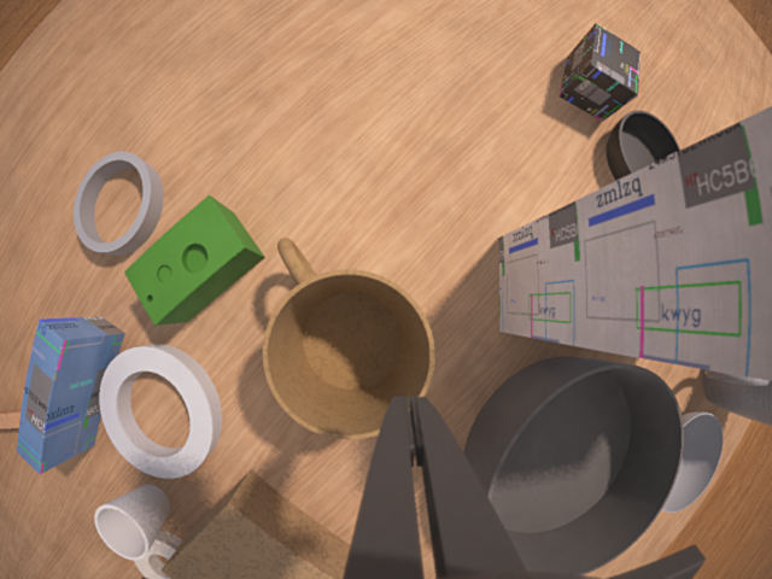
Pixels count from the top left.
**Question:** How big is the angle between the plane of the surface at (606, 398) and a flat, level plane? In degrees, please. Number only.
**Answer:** 0

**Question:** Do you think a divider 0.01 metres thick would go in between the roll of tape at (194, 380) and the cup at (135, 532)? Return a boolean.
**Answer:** true

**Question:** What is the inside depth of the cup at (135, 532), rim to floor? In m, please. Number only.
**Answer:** 0.06

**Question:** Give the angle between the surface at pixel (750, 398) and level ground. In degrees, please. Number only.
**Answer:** 88

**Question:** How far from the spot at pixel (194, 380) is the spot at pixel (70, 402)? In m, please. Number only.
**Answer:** 0.12

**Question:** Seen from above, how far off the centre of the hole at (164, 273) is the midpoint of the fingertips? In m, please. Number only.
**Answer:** 0.17

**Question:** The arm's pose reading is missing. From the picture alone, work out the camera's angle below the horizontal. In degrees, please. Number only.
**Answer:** 86

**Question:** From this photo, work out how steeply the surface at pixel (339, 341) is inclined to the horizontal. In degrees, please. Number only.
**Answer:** 0

